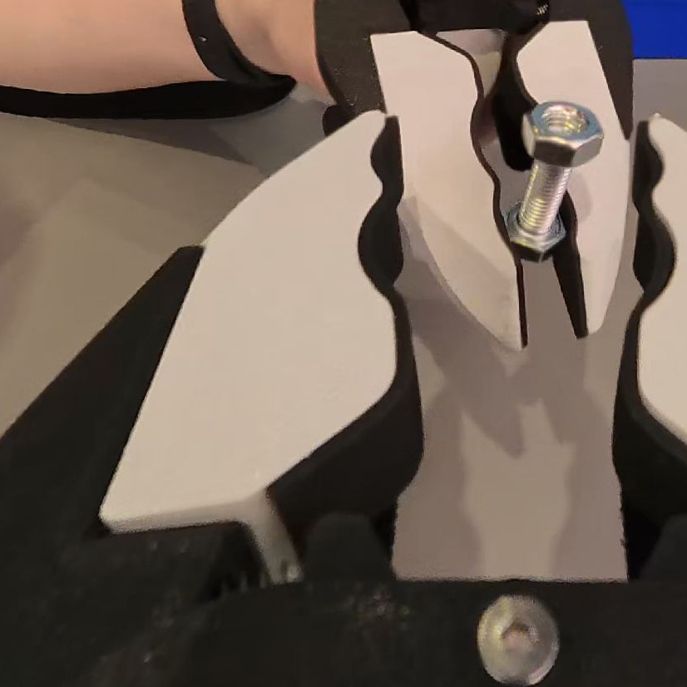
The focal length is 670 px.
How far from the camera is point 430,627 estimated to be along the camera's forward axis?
0.183ft

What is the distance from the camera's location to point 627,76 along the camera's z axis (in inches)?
6.78

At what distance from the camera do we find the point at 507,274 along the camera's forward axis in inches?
6.43

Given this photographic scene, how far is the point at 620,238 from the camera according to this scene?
16.9 centimetres

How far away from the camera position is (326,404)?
7.7 cm

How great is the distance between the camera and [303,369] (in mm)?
80

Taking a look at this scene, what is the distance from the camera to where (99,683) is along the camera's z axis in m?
0.06
